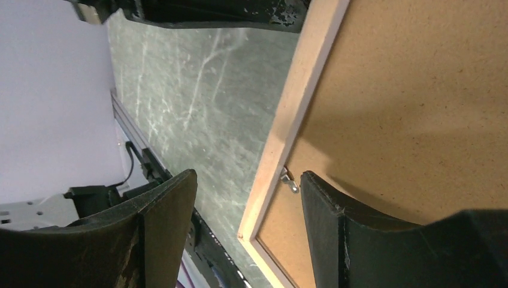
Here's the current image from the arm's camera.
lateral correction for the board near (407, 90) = right by 7 cm
